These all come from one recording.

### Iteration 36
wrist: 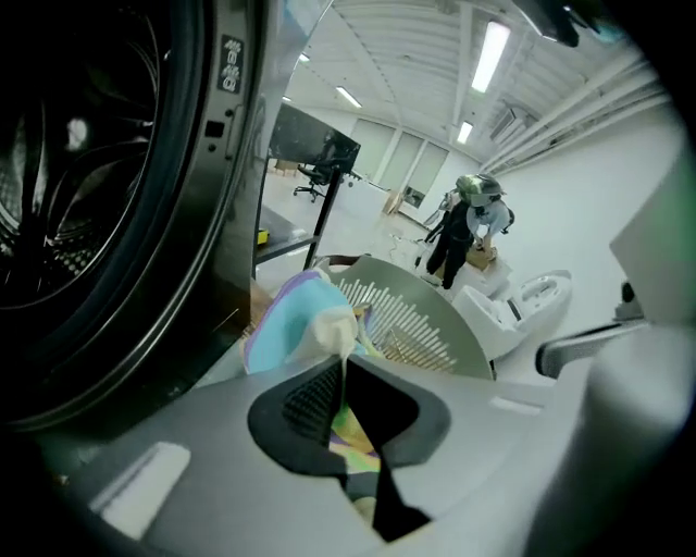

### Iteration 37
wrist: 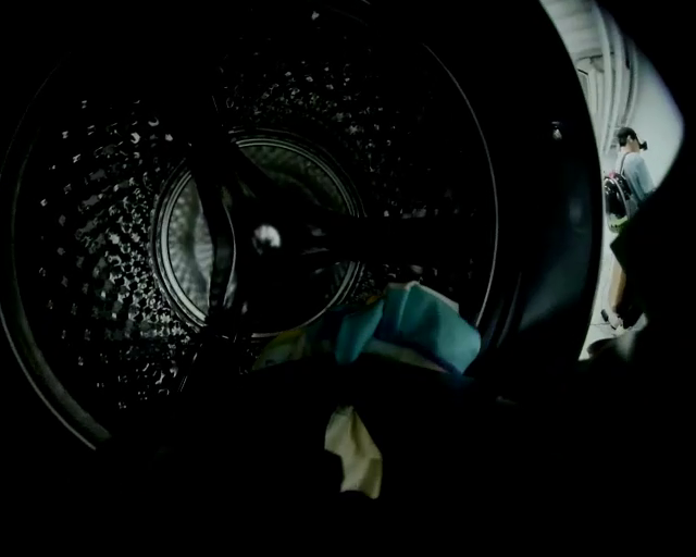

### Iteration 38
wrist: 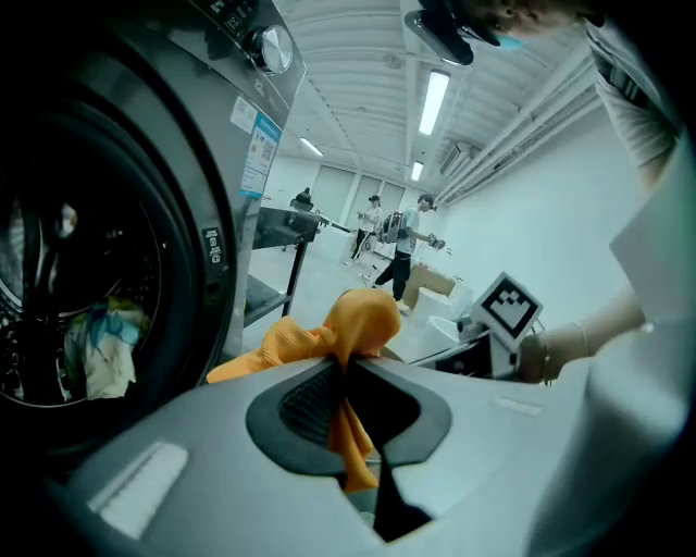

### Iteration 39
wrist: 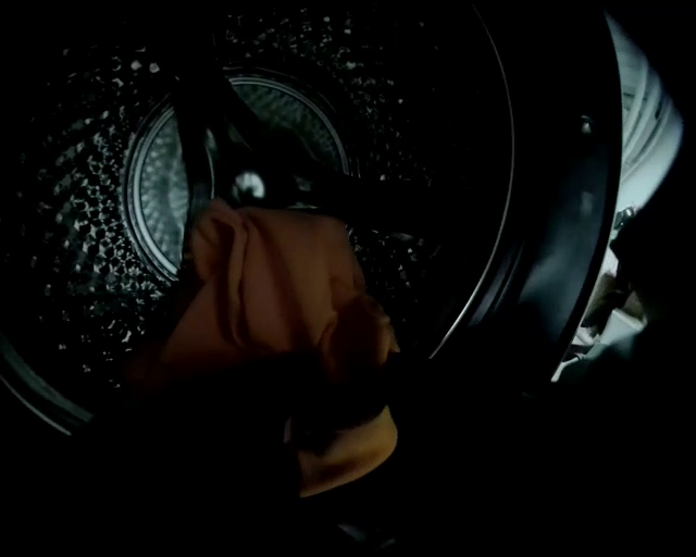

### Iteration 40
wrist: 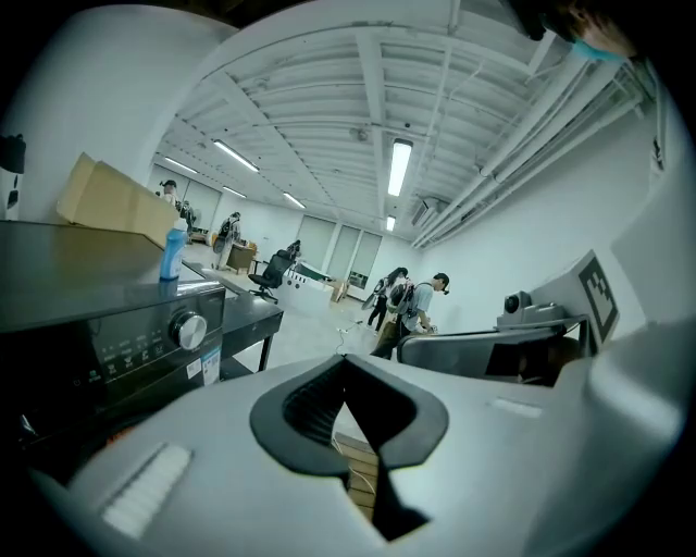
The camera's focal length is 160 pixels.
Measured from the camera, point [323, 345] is 2.337 meters away.
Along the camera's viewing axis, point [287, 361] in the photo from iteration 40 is 1.716 meters out.
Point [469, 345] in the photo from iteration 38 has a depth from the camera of 0.142 meters.
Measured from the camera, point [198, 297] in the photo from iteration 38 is 0.187 meters away.
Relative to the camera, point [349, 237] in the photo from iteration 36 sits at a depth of 2.044 meters.
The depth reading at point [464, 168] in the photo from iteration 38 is 2.254 meters.
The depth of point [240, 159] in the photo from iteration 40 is 2.497 meters.
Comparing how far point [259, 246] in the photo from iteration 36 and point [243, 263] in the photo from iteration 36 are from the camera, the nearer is point [243, 263] in the photo from iteration 36.
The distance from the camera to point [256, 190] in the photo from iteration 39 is 0.315 meters.
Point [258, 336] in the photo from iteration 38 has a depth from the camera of 1.010 meters.
